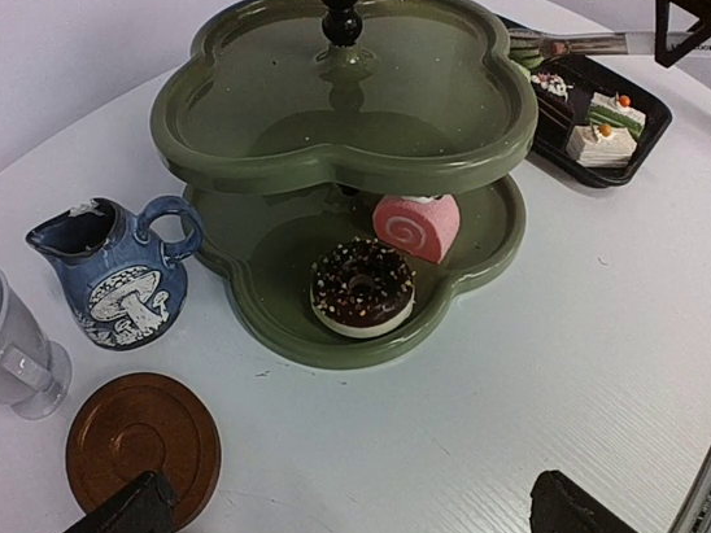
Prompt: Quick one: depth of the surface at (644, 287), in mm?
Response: Roughly 314 mm.

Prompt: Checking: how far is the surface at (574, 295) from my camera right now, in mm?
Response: The depth is 312 mm.

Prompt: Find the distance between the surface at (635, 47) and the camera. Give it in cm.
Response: The surface at (635, 47) sits about 30.8 cm away.

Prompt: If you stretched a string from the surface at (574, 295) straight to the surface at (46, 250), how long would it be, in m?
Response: It's about 0.375 m.

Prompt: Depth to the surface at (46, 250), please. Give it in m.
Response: 0.235 m, roughly.

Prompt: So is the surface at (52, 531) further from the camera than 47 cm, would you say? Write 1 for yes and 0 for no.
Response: 0

